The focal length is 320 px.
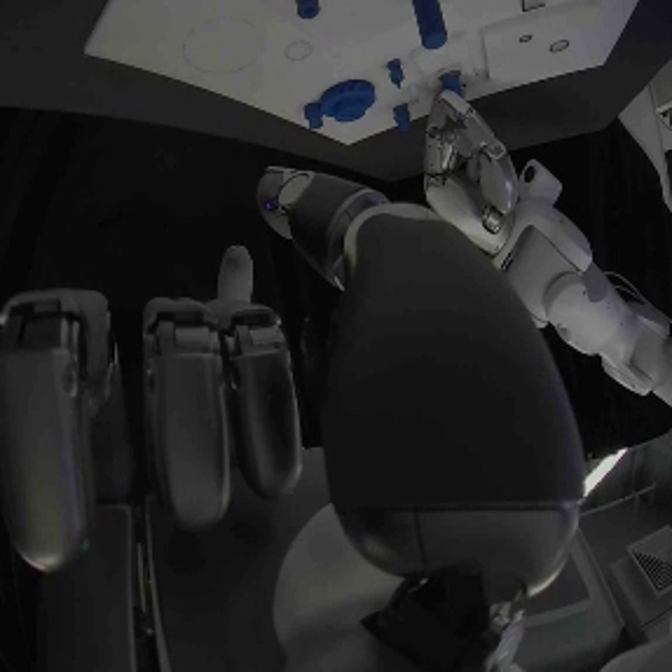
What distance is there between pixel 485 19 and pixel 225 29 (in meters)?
0.21

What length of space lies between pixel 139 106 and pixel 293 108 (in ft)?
0.55

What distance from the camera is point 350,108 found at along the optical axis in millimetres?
298

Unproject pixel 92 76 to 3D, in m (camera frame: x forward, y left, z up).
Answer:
(0.163, 0.194, 0.159)

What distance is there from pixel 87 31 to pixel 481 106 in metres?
0.48

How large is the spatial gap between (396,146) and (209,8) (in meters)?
0.45

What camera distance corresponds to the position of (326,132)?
396 mm

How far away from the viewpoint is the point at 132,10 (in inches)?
4.69

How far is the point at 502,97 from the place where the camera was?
357 millimetres

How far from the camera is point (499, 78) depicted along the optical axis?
0.29m

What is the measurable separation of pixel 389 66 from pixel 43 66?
30.3 cm

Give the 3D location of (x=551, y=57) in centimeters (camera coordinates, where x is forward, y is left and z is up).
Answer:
(23.7, -24.1, 22.5)

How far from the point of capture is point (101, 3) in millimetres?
109

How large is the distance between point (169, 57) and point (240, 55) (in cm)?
5.7

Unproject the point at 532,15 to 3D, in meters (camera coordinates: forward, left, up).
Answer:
(0.178, -0.176, 0.206)

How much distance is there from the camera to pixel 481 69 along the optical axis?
27.1cm

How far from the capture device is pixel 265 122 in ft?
1.12

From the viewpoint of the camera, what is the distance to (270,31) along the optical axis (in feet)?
0.59
